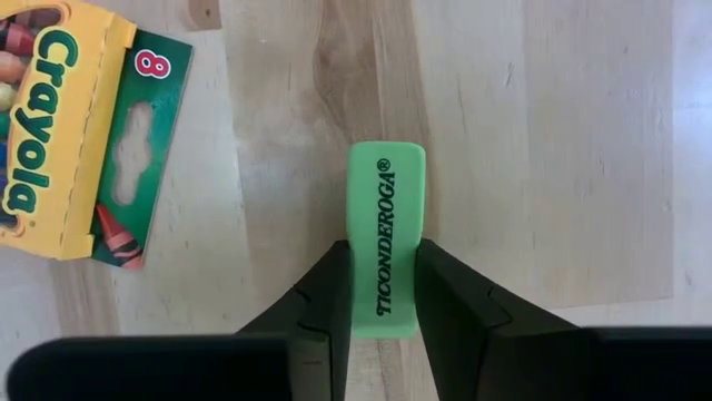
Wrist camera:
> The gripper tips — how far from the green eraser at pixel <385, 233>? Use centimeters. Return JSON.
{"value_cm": 1.3}
